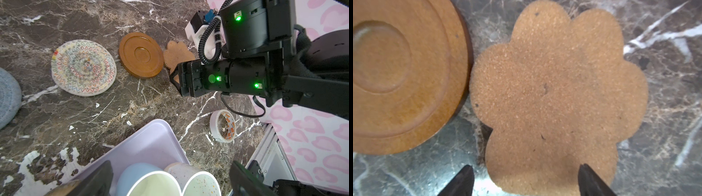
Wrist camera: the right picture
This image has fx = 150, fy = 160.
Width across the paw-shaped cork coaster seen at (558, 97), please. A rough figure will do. 11 cm, roughly.
